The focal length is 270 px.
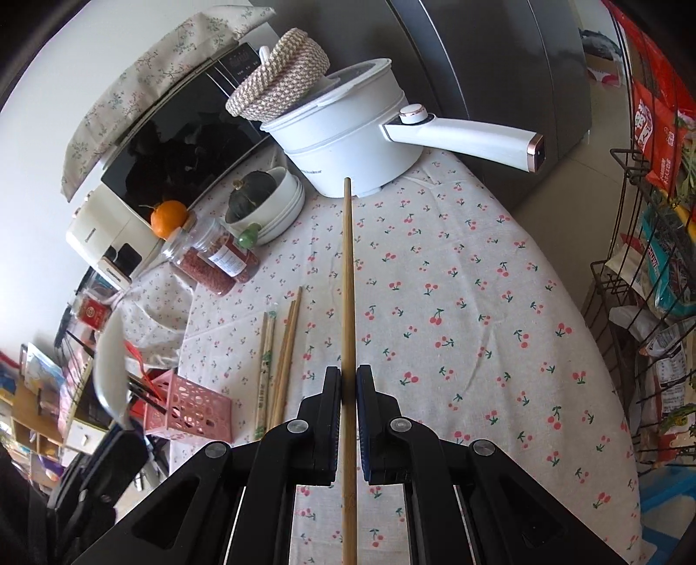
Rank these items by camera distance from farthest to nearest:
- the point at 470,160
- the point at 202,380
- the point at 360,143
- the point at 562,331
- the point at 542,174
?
the point at 542,174
the point at 470,160
the point at 202,380
the point at 360,143
the point at 562,331

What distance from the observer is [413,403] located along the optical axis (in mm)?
221

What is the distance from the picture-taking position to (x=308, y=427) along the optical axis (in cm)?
7.6

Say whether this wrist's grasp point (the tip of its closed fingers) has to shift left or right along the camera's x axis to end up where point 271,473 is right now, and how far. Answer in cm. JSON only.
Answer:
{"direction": "left", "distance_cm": 2.1}

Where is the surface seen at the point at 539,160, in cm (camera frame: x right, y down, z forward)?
(17.8, -13.8, 17.8)

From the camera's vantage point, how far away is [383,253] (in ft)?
1.07

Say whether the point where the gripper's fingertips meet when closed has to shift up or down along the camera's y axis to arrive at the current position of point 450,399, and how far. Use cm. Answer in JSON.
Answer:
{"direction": "down", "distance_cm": 4.3}

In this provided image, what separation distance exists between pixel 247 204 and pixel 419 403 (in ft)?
1.33

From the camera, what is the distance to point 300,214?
468 millimetres

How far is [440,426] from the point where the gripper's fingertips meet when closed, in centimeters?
11.9

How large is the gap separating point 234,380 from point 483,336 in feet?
1.05

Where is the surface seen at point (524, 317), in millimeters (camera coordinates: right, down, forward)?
(156, 11, 204)

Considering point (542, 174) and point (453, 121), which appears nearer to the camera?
point (453, 121)

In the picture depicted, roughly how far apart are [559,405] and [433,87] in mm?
516

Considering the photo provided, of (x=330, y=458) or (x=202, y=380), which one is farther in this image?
(x=202, y=380)

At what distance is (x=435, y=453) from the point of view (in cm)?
6.5

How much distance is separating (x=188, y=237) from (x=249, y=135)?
0.986 ft

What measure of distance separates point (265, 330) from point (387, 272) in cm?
18.3

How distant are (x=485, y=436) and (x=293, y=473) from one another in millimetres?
174

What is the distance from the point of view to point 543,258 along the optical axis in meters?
0.22

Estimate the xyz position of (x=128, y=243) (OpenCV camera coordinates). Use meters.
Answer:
(-0.589, -0.166, 0.520)

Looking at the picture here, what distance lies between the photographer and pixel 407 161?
361mm

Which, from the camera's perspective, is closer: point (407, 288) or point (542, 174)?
point (407, 288)

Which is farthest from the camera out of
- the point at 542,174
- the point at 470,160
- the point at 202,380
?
the point at 542,174

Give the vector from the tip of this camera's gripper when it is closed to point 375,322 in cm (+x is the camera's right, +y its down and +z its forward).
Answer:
(2.6, -1.9, 15.5)

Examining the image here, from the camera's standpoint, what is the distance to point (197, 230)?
1.255ft

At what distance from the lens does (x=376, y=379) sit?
0.820 ft
